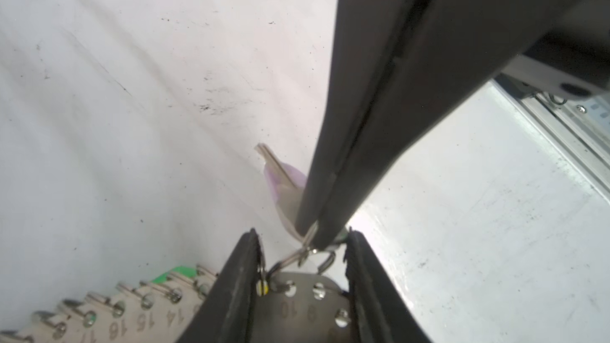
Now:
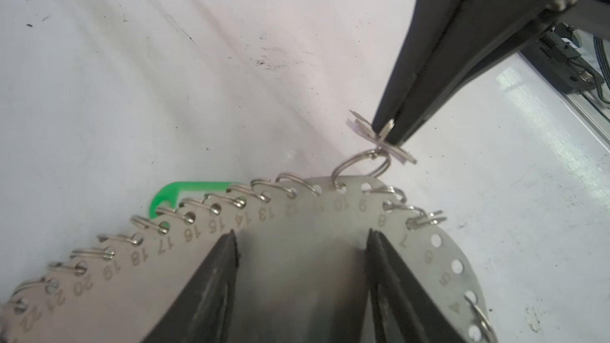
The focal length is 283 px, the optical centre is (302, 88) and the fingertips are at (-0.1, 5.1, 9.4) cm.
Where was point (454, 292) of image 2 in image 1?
out of view
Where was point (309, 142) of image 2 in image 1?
[259, 194]
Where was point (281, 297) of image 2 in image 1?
out of view
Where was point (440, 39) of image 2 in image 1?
[357, 134]
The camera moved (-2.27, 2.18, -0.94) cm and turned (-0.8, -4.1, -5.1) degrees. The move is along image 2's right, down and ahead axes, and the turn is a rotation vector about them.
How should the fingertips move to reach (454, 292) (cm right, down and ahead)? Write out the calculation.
In image 1: out of view, so can't triangulate
Depth by eye ≈ 9.1 cm
Right of the camera ≈ 4.9 cm
Down from the camera ≈ 6.2 cm
From the fingertips = (right, down, depth) - fingertips = (4.9, 6.2, 9.1) - (-0.1, 5.1, 9.4) = (5.0, 1.1, -0.3) cm
Is that point where the fingertips would close? maybe
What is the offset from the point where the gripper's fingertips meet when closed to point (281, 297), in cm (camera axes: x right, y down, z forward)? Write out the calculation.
In image 1: out of view, so can't triangulate
Depth by eye ≈ 8.8 cm
Right of the camera ≈ -0.7 cm
Down from the camera ≈ 6.0 cm
From the fingertips = (right, down, depth) - fingertips = (-0.7, 6.0, 8.8) - (-0.1, 5.1, 9.4) = (-0.6, 0.9, -0.6) cm
Is that point where the fingertips would close? yes
